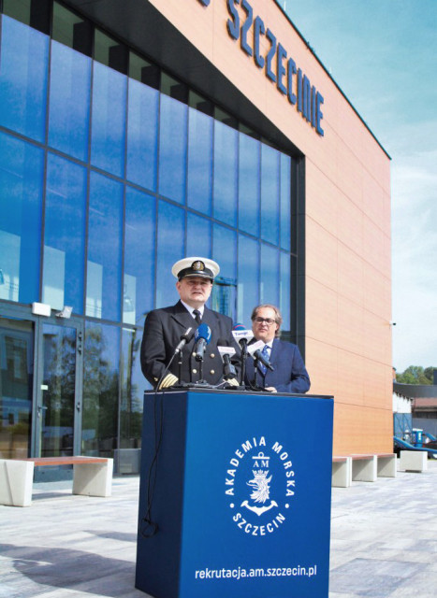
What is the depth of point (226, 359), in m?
4.52
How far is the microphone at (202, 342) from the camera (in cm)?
421.5
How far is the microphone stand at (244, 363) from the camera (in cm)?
451.2
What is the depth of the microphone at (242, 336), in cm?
519.1
